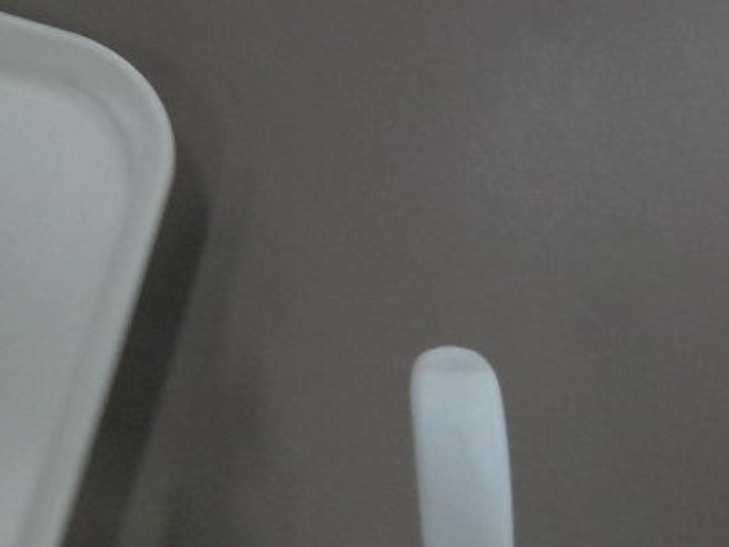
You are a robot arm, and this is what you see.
**Question:** The spoon handle near <463, 507> is how far from the camera? Give it in cm.
**Answer:** 16.4 cm

**Question:** What's the z-distance of the surface at <445, 274> from the camera? Give it in cm.
**Answer:** 25.6 cm

**Question:** How far back from the lens is the surface at <310, 456>? Give it in cm.
**Answer:** 23.4 cm

**Question:** Looking at this photo, what's the depth of the surface at <573, 283>? Give it in cm.
**Answer:** 26.8 cm

**Question:** what depth is the surface at <664, 367> at
Give it in cm.
**Answer:** 27.1 cm

**Question:** Determine the distance from the spoon handle near <463, 507> to the surface at <445, 274>. Give it in cm.
**Answer:** 10.2 cm

**Question:** Need depth of the surface at <350, 402> from the camera. Give it in cm.
**Answer:** 24.0 cm

